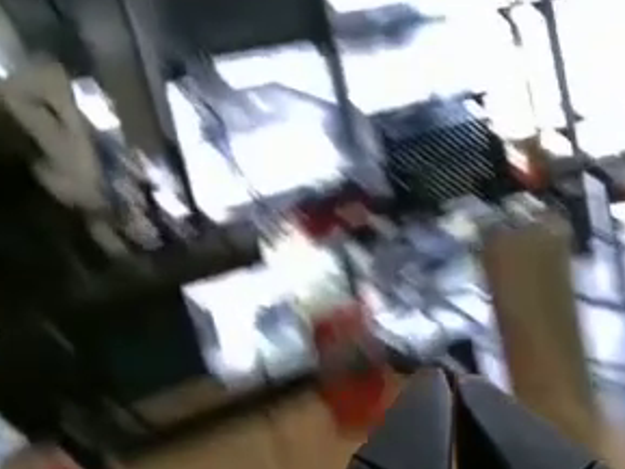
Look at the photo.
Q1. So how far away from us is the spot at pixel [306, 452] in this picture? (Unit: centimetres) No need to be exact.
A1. 64 cm

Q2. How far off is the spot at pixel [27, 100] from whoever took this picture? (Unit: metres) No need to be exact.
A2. 0.57 m

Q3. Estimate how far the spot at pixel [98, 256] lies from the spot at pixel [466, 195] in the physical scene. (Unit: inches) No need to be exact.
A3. 86 in

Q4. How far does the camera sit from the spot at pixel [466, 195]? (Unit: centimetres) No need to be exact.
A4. 257 cm

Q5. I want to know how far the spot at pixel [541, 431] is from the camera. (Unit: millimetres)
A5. 78 mm

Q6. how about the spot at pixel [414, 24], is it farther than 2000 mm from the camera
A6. yes

